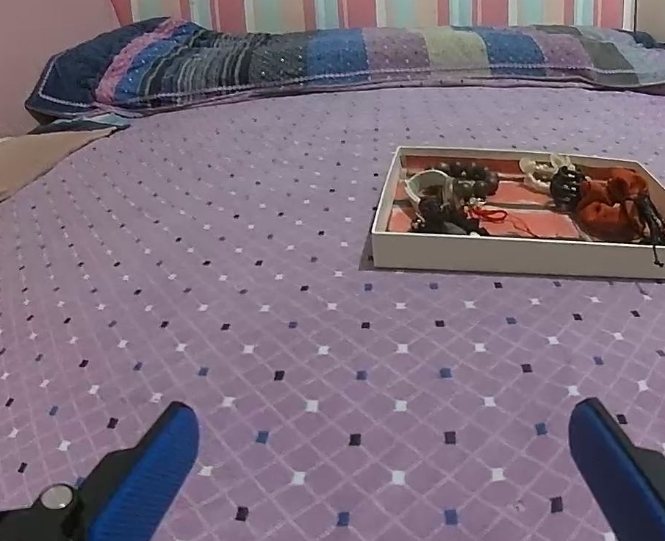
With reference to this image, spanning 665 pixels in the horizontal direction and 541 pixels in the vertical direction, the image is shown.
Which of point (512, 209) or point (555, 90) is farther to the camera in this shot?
point (555, 90)

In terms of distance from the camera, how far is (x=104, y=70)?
126.4 centimetres

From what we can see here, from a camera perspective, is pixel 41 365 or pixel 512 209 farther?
pixel 512 209

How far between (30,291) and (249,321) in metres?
0.278

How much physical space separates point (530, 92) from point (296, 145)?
69.2cm

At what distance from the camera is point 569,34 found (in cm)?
115.3

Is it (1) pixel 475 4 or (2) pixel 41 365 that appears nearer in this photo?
(2) pixel 41 365

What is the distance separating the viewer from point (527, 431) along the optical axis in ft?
0.750

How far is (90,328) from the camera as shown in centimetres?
35.2

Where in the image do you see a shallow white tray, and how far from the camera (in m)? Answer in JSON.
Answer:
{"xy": [535, 259], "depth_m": 0.354}

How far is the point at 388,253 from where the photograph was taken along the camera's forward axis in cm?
38.6

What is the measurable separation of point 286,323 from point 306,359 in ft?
0.142

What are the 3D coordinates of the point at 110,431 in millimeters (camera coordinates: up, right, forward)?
(-104, -148, 258)

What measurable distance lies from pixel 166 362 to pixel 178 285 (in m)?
0.107

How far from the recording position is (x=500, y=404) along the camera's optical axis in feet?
0.816

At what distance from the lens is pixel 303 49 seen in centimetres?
116.5

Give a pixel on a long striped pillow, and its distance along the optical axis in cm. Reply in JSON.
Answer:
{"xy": [380, 62], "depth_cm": 111.4}

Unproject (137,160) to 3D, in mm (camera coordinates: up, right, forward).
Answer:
(203, -369, 780)

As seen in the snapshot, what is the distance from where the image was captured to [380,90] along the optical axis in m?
1.105
